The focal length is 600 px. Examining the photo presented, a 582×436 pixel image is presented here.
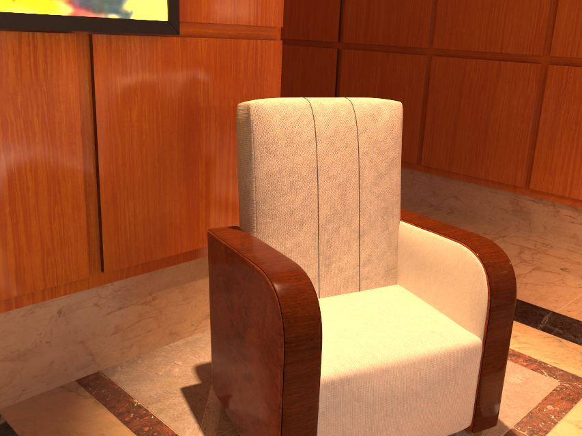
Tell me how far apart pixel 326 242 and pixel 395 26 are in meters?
2.79

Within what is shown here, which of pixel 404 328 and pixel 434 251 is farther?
pixel 434 251

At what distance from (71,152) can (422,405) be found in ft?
4.07

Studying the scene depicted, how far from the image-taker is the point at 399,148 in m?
1.95

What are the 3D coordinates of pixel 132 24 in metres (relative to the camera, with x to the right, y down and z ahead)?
(-0.46, -0.56, 1.77)

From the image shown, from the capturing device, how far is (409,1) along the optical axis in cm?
406

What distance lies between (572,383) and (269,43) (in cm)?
166

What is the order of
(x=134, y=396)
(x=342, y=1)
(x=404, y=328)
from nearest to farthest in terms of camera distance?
(x=404, y=328) → (x=134, y=396) → (x=342, y=1)

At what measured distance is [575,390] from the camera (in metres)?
2.09

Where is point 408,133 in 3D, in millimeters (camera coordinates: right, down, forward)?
(835, -604, 4264)

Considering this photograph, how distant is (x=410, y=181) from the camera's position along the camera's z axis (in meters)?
4.39

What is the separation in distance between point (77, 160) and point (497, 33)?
2.81m

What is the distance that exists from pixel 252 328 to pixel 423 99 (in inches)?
118

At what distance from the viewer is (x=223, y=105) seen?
2.16 metres

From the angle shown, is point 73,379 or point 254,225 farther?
point 73,379

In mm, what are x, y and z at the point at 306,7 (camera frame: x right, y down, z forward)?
(119, -1664, 4738)

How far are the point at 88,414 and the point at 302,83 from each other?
11.6 feet

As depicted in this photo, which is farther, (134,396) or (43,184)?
(134,396)

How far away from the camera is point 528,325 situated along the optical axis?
2558 millimetres

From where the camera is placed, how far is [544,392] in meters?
2.08

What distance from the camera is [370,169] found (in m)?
1.88

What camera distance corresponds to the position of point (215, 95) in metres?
2.13

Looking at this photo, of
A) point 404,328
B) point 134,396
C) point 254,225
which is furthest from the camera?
point 134,396
